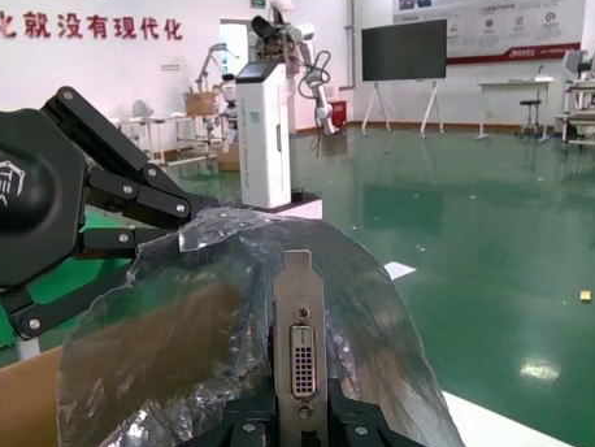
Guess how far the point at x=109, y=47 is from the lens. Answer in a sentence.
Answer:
The point at x=109, y=47 lies at roughly 5.378 m from the camera.
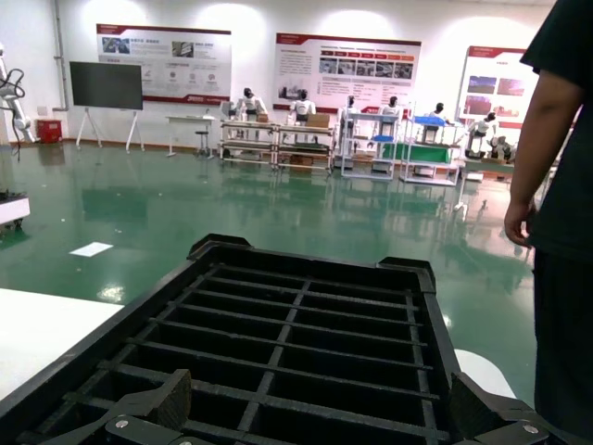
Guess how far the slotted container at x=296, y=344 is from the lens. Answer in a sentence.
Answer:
The slotted container at x=296, y=344 lies at roughly 0.400 m from the camera.
